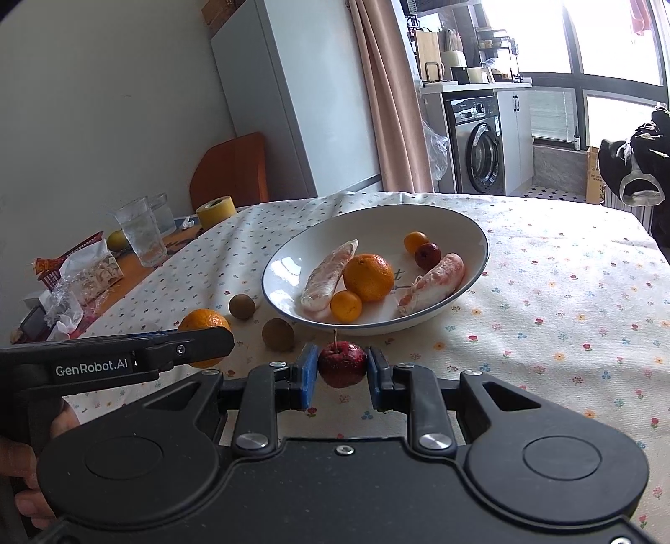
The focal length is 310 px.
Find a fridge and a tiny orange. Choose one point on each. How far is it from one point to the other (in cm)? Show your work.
Fridge: at (287, 59), depth ≈ 84.1 cm
Tiny orange: at (345, 304), depth ≈ 24.1 cm
Offset across the image ≈ 76.3 cm
Depth offset = 84.1 − 24.1 = 60.0 cm
Straight-line distance = √(offset across the image² + depth offset²) = √(76.3² + 60.0²) = 97.1 cm
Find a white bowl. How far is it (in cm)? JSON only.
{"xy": [380, 229], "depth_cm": 35.0}
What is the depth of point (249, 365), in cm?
23.7
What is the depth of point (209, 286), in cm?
36.9
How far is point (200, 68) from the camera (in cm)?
108.8
